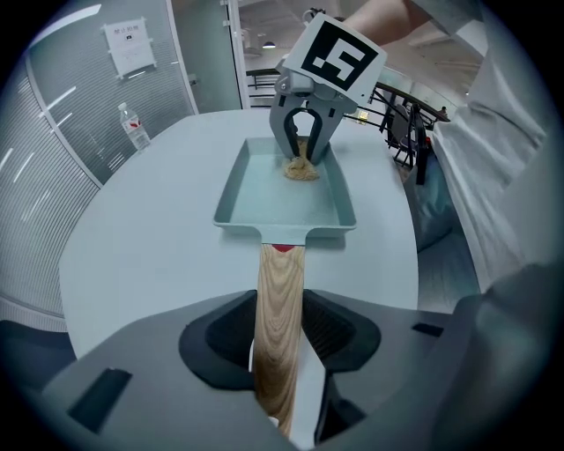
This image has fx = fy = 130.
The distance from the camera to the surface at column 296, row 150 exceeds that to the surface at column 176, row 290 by seventy-eight millimetres.
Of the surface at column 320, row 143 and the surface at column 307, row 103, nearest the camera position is the surface at column 307, row 103.
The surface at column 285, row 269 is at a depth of one hundred five millimetres.
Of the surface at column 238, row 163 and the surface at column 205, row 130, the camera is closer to the surface at column 238, row 163.
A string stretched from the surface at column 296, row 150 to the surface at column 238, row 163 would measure ninety-six millimetres.
